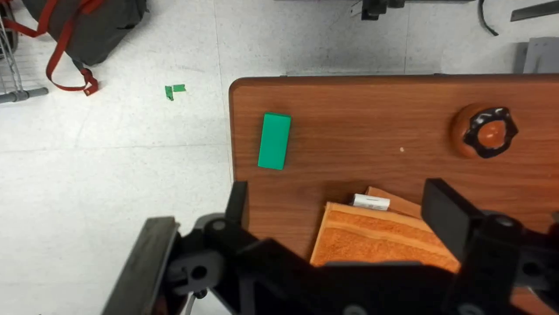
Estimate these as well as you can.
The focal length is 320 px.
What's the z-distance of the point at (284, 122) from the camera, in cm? approximately 33.6cm
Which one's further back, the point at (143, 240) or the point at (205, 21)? the point at (205, 21)
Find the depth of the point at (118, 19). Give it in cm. approximately 92.2cm
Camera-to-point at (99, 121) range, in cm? approximately 118.1cm
